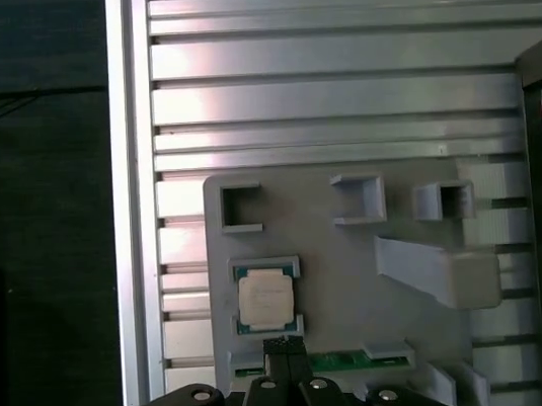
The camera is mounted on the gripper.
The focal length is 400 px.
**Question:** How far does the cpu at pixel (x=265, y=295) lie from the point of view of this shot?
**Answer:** About 32.2 centimetres

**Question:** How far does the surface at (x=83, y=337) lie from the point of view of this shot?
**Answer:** About 114.7 centimetres

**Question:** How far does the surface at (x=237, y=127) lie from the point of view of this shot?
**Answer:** About 34.7 centimetres

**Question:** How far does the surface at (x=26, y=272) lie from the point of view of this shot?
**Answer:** About 114.9 centimetres

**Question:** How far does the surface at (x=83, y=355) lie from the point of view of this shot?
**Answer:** About 114.6 centimetres

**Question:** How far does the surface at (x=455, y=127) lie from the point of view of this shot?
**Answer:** About 35.4 centimetres

